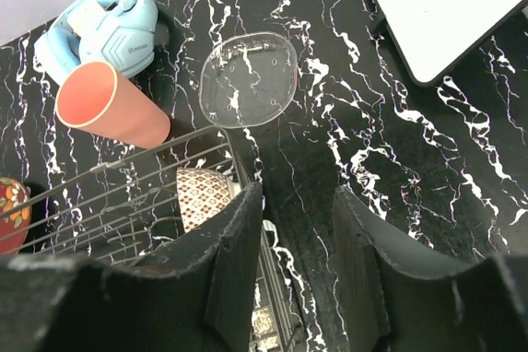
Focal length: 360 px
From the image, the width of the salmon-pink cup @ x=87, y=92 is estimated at 3.1 in.
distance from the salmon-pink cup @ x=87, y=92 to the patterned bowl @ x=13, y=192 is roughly 10.0 in
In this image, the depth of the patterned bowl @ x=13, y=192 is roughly 22.1 in.
